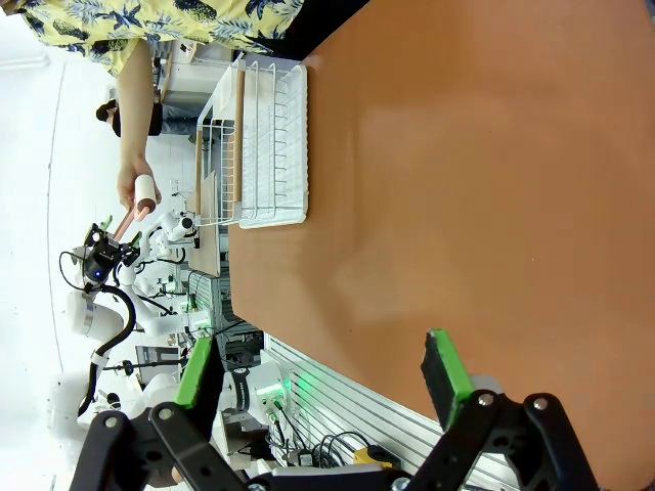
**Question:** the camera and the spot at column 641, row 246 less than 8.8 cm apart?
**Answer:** No.

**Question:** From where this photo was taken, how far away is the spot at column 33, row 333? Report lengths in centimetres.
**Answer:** Around 254.1 cm.

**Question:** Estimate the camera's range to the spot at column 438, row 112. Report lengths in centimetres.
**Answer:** Around 41.1 cm.

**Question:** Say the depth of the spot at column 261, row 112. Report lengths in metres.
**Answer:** Around 0.847 m.

